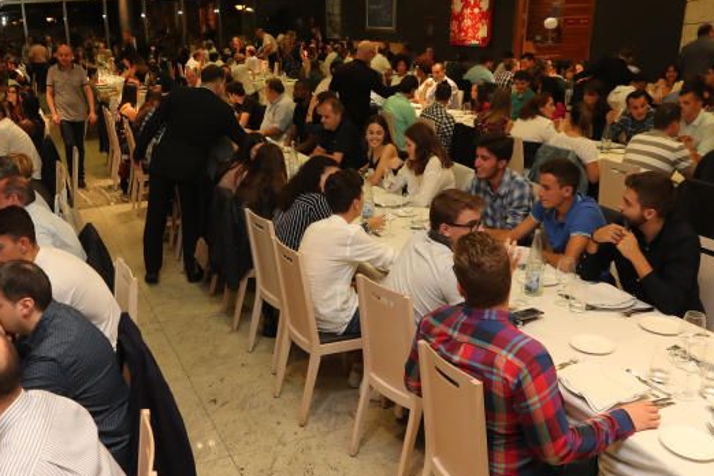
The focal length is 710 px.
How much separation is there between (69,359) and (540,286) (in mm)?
2076

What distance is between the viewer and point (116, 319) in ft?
9.29

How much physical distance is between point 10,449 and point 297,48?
43.0ft

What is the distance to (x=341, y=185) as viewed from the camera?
350 cm

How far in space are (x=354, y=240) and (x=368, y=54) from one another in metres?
4.99

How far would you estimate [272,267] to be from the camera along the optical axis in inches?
158

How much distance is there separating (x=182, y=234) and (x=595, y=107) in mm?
4046

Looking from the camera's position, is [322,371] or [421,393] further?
[322,371]

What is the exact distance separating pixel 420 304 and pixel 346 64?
14.2ft

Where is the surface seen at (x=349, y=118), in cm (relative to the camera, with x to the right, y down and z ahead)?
(-10, -113, 689)

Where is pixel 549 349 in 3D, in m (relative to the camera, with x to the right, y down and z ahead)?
(0.71, 0.42, 2.77)

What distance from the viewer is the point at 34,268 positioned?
7.17 feet

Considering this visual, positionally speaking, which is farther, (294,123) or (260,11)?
(260,11)

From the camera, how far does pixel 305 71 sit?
11960 millimetres

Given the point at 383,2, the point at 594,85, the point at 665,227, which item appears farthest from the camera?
the point at 383,2

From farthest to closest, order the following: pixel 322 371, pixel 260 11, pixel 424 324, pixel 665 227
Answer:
pixel 260 11, pixel 322 371, pixel 665 227, pixel 424 324

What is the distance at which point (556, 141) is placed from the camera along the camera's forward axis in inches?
225

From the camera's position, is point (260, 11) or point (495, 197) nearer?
point (495, 197)

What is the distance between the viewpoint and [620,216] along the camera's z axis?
3.83m

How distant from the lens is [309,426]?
3642 millimetres

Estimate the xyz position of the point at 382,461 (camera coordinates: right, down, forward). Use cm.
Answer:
(11, 107, 338)

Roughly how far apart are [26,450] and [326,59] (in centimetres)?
1185

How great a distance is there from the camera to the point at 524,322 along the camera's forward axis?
9.79 feet
